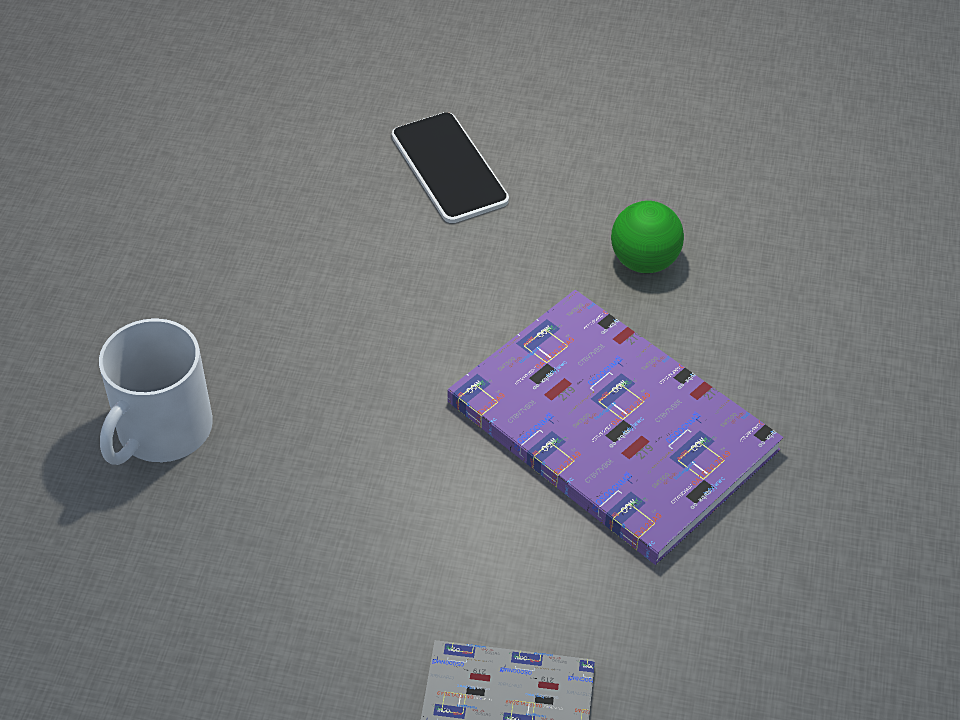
If I'm looking through this camera, how far away is the mug @ (159,413)?
Answer:
That's 4.4 feet.
Please tell me the depth of the spot at (712,497) as seen from the camera.
Answer:
About 4.5 feet.
what is distance between the ball @ (647,237) and the book @ (615,424)
Answer:
The distance is about 0.6 feet.
How far back from the lens is the book @ (615,424)?
Answer:
4.6 feet from the camera.
Estimate depth: the spot at (650,356).
Answer:
Around 4.8 feet.
Report the depth value at the phone @ (450,167).
Answer:
Close to 5.3 feet.
